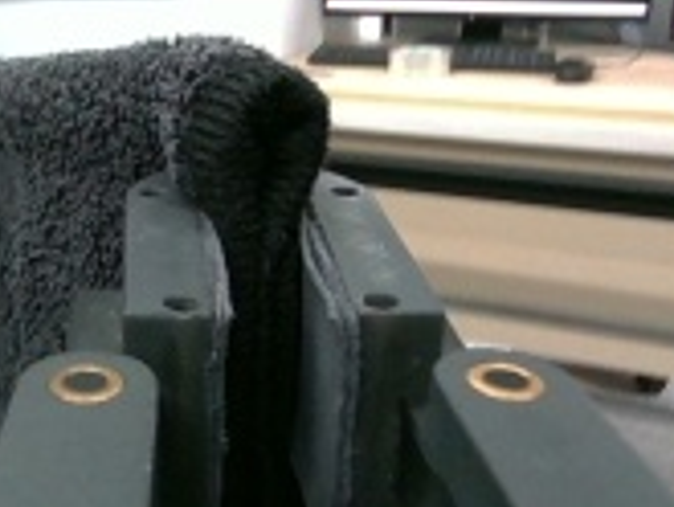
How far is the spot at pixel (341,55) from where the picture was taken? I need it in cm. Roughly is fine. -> 170 centimetres.
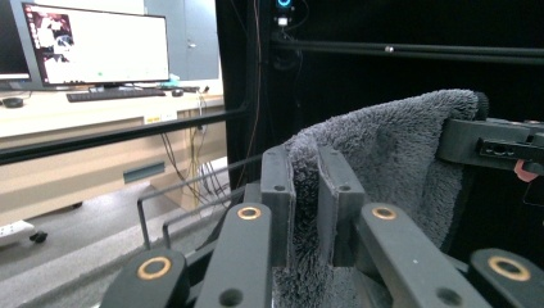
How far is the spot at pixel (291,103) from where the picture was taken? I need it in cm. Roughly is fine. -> 147 centimetres.
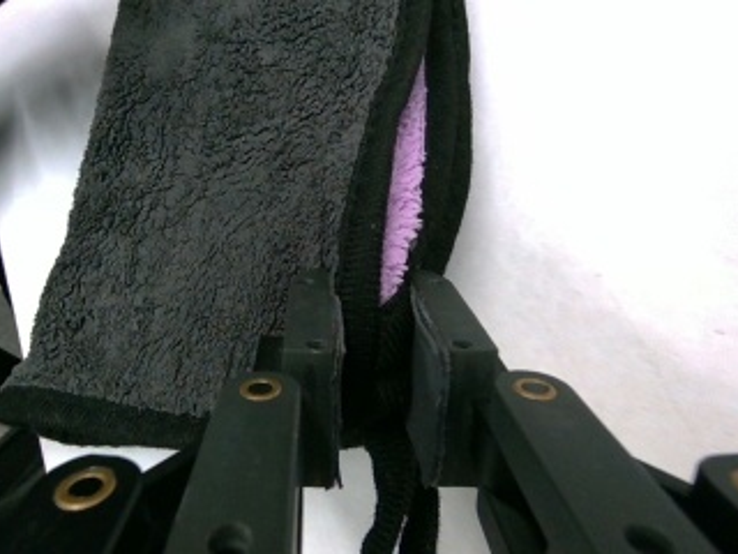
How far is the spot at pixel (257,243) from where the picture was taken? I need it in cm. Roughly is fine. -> 11 centimetres.
